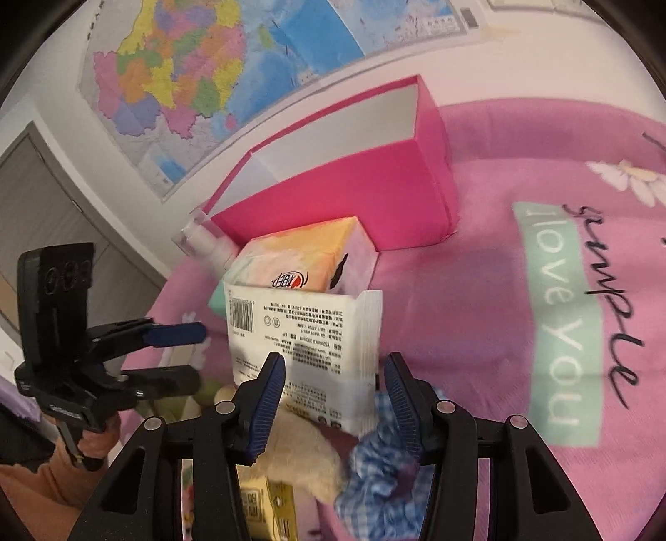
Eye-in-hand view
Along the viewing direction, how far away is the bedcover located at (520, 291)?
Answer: The bedcover located at (520, 291) sits about 13.2 cm away.
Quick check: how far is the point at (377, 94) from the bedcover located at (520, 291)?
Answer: It's about 25.6 cm.
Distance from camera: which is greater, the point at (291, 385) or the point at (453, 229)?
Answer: The point at (453, 229) is deeper.
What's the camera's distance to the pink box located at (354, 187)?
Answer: 16.4 cm or so.
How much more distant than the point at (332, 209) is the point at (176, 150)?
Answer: Depth difference is 27.2 cm.
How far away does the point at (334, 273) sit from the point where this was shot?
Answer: I'd estimate 16.1 cm.
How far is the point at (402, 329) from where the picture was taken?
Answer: Looks like 16.3 cm.
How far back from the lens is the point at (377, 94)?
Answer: Around 22.7 cm.
